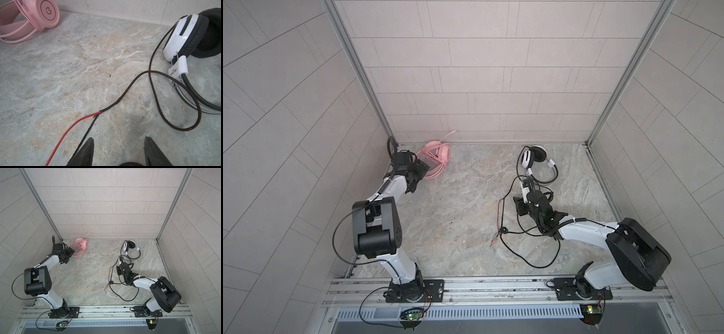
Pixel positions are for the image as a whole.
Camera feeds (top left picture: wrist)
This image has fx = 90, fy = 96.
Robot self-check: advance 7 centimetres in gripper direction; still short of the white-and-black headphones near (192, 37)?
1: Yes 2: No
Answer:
1
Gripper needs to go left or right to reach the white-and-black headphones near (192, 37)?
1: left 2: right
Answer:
2
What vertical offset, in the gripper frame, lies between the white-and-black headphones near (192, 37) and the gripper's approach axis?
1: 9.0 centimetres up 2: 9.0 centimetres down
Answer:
1
